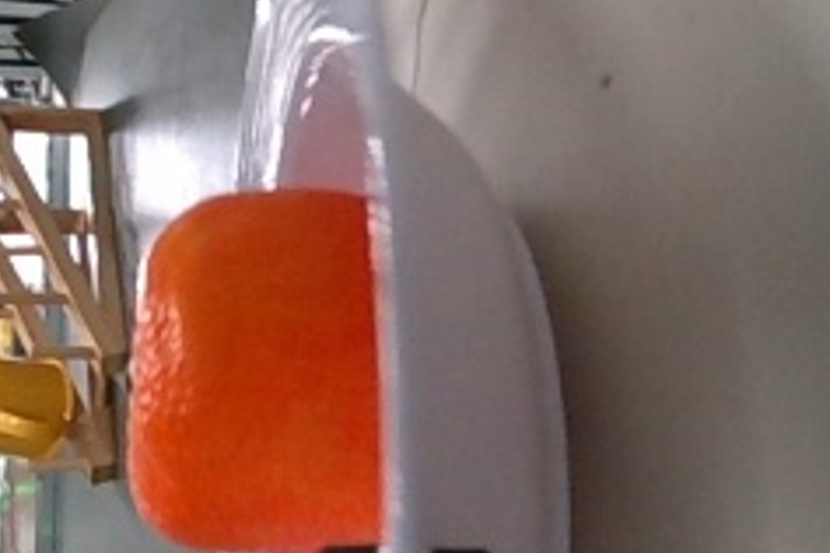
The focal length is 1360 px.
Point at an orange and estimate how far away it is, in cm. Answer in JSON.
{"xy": [257, 442], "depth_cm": 21.5}
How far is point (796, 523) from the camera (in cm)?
15.6
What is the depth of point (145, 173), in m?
0.830
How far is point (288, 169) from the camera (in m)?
0.286
